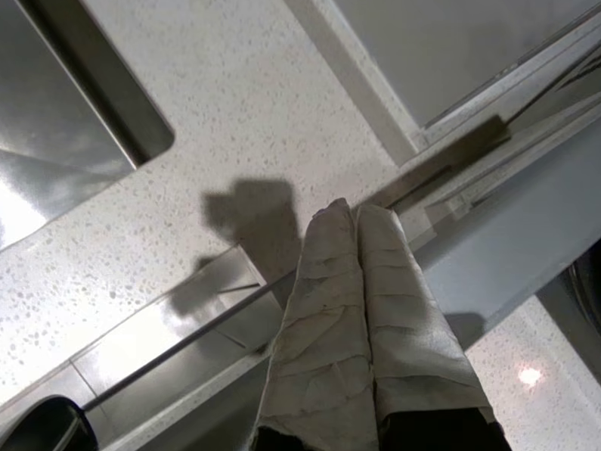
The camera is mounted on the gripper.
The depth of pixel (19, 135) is 39.1 cm.
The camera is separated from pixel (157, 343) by 40.2 cm.
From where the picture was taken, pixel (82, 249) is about 40.3 cm away.
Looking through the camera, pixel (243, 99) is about 45.0 cm away.
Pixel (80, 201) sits 40.5 cm from the camera.
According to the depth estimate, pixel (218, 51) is 45.2 cm from the camera.
